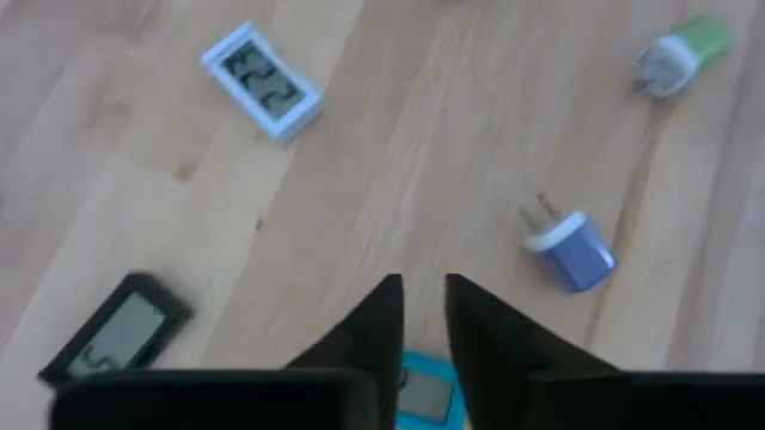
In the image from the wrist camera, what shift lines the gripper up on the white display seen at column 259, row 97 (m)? left: 0.078 / up: 0.046
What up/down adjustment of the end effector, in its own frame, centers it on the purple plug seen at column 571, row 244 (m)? down: 0.021
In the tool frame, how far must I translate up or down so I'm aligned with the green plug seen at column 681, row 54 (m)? up: 0.069
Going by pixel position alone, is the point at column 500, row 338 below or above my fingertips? below
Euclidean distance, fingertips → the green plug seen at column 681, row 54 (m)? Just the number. 0.213
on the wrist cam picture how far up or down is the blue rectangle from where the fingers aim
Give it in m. down: 0.087
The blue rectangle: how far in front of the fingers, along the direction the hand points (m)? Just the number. 0.053
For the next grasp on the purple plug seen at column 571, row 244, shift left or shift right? right
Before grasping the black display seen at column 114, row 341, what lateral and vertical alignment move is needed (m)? left: 0.139 / down: 0.061
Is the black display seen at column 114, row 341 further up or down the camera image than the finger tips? down
